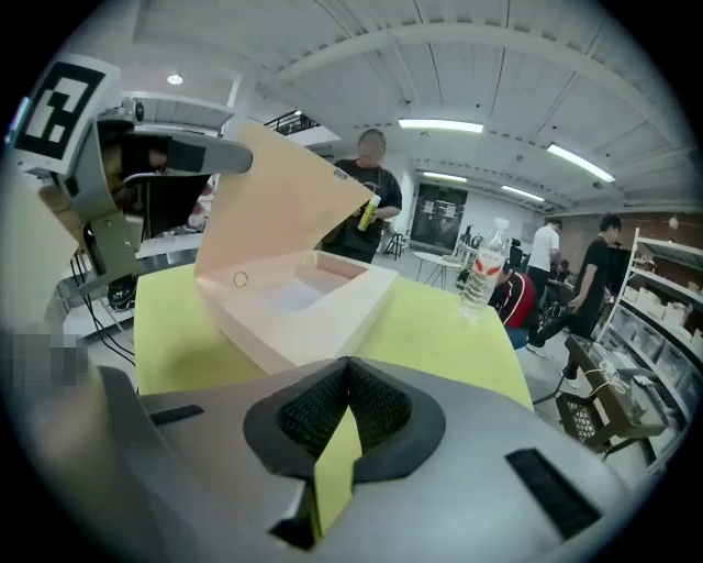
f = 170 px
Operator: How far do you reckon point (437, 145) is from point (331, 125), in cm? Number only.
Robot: 239
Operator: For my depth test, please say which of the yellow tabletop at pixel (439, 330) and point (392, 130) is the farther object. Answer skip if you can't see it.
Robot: point (392, 130)
